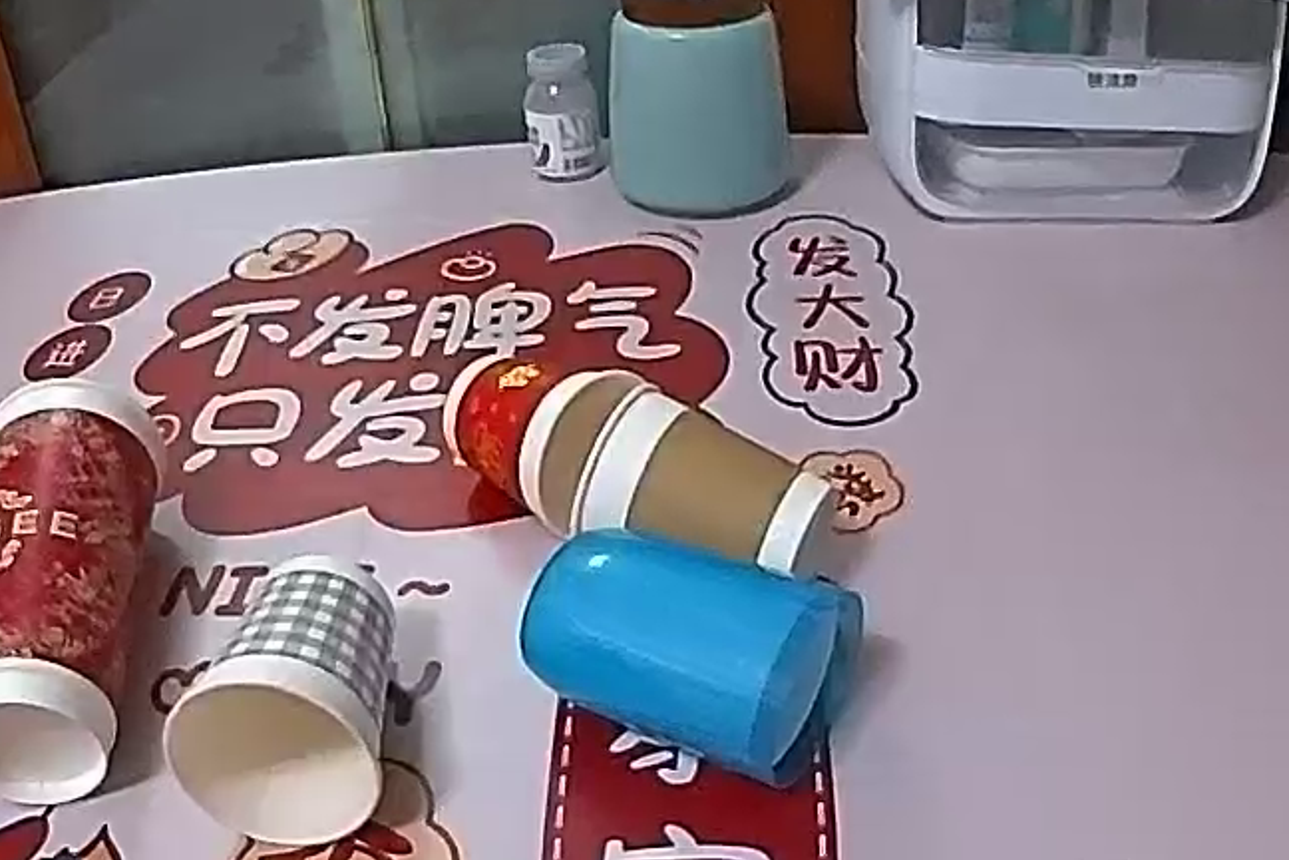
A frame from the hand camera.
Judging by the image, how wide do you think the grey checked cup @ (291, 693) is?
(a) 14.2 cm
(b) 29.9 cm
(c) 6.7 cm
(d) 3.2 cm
c
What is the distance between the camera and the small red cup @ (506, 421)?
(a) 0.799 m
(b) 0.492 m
b
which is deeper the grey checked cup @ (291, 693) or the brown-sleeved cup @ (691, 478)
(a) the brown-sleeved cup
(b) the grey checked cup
a
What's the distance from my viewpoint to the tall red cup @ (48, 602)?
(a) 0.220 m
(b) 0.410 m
b
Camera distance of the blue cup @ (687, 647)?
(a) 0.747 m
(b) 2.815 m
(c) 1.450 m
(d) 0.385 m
d
